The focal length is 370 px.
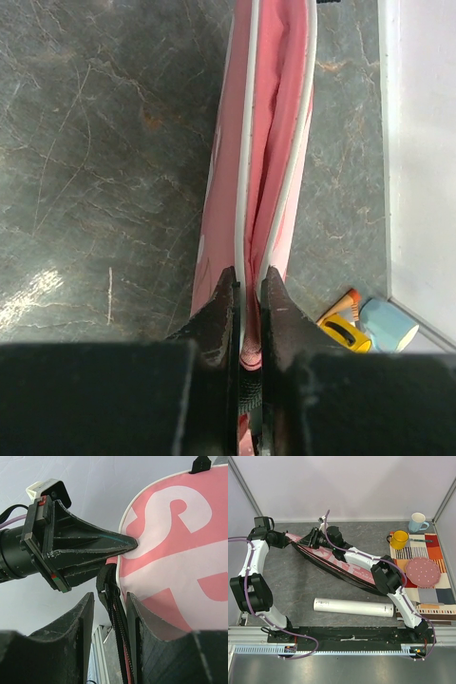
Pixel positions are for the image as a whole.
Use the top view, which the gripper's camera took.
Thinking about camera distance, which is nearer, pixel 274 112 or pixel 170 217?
pixel 274 112

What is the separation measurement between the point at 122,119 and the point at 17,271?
0.14 meters

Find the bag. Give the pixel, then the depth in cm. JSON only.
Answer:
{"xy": [276, 142], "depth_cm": 14.3}

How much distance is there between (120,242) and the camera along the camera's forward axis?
33.0 centimetres

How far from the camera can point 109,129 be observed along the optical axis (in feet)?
0.90

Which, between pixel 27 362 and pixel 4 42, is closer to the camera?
pixel 27 362

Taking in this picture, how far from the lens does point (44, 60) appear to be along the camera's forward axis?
22.8cm

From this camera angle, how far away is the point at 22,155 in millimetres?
248

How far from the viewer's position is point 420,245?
27.11 inches

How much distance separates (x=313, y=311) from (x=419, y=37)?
1.494 feet

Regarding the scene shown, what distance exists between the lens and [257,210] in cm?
14.7

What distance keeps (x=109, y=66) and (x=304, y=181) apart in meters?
0.27

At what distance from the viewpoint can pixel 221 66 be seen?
0.30 m

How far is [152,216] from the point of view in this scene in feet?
1.10

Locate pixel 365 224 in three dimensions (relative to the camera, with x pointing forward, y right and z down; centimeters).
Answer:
(61.2, 23.2, -0.6)

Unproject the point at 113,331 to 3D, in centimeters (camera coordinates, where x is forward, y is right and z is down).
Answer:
(38.1, -11.4, 10.4)

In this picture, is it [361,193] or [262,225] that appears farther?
[361,193]

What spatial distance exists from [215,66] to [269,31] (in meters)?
0.17
